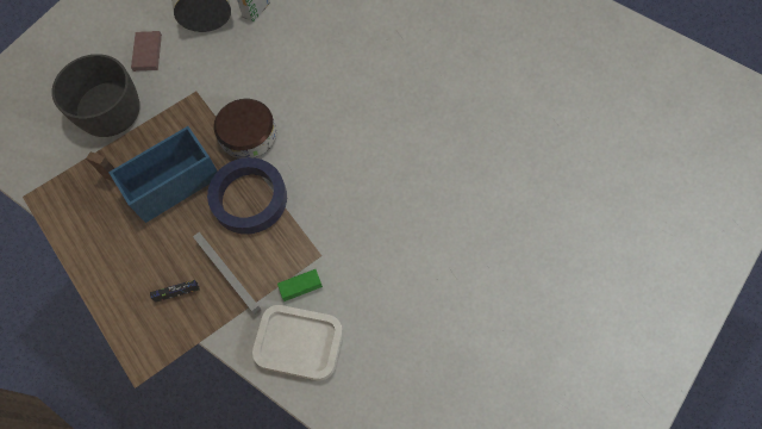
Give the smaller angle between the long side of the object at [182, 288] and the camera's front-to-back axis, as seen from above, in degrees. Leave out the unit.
77
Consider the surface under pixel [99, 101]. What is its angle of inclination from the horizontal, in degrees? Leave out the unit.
0
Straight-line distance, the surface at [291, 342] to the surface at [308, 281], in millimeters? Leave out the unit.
80
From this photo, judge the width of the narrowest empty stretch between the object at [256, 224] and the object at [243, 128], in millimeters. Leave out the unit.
8
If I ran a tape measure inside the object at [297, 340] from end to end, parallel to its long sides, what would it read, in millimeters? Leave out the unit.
87
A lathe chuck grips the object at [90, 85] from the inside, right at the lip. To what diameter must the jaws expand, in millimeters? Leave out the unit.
100
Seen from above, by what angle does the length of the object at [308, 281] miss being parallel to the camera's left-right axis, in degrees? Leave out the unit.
22
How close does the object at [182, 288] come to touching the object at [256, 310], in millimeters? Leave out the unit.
32
